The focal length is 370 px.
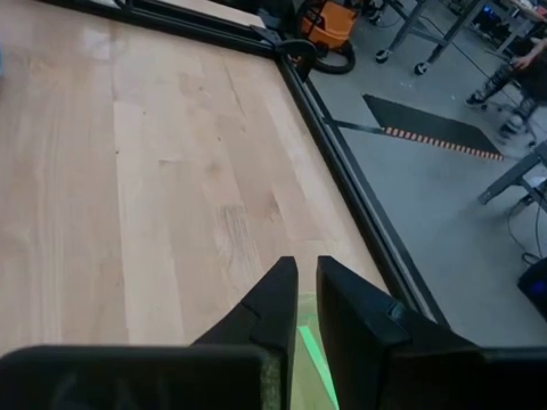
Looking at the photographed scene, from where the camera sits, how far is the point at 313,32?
9.405 feet

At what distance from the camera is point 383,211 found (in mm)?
2029

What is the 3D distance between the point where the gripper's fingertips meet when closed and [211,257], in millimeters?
273

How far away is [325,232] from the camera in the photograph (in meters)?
0.462

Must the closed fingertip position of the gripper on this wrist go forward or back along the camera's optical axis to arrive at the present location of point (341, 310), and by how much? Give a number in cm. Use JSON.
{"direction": "back", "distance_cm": 3.1}

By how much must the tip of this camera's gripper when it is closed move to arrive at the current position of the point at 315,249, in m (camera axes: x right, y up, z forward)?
(0.040, -0.034, 0.327)

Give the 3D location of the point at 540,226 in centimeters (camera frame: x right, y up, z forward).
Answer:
(184.4, -14.6, 254.7)

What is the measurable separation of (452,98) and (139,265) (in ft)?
13.155

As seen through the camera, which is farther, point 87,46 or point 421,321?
point 87,46

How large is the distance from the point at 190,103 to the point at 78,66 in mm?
149

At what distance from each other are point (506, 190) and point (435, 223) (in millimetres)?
935

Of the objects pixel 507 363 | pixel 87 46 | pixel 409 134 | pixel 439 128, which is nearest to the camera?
pixel 507 363

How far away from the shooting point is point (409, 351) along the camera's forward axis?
5.6 centimetres

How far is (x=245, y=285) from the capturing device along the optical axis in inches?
14.41

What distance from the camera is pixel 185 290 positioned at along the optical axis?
0.335 m

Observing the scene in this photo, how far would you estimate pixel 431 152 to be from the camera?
2741mm

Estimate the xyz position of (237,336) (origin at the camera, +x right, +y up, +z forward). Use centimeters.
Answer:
(-0.6, -2.2, 6.0)

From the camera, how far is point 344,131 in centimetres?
240.6

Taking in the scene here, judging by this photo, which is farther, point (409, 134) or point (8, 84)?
point (409, 134)

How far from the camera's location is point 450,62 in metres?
4.443

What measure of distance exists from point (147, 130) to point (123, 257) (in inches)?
7.20

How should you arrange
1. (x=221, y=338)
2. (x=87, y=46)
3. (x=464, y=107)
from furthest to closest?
(x=464, y=107), (x=87, y=46), (x=221, y=338)

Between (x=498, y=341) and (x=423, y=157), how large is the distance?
4.320 feet

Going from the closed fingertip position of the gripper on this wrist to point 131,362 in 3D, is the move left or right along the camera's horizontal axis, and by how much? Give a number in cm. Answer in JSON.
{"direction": "left", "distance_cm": 2.2}

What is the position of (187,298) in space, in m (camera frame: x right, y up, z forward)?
(-0.078, -0.085, 0.331)

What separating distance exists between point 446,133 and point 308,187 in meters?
2.948
